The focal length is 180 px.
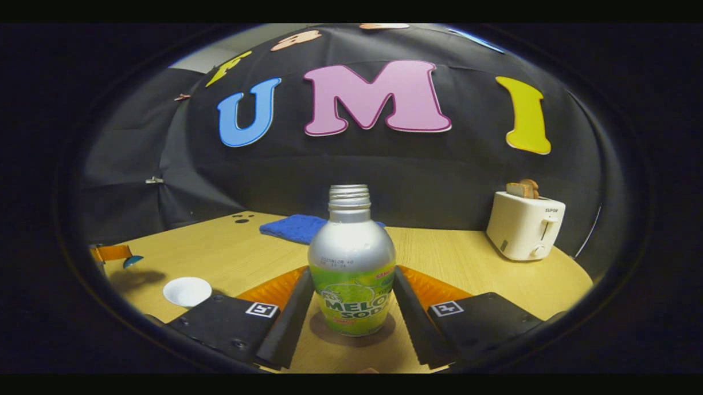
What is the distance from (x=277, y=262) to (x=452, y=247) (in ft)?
1.24

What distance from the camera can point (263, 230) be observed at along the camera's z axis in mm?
421

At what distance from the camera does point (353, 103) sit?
0.37 meters

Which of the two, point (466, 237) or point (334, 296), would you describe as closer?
point (334, 296)

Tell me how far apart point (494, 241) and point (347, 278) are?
1.336ft

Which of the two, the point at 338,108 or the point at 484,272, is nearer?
the point at 484,272

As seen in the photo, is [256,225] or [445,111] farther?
[256,225]

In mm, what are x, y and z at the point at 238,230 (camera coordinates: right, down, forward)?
(-342, 103, 428)

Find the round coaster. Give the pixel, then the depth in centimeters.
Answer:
(352,336), 11.7 centimeters

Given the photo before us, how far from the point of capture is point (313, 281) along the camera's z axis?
115mm

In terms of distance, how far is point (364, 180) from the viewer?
0.45 metres

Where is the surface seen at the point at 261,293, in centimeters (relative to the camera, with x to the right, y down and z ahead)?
(-5.9, 6.9, 8.2)

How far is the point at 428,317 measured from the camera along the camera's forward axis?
6.0cm

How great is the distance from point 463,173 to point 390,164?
19.2cm

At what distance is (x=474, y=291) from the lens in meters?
0.17

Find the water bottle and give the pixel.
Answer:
[352,262]

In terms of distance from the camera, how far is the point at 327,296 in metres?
0.11

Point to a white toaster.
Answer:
[524,224]

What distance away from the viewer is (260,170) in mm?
526

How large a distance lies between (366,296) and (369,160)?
376 mm
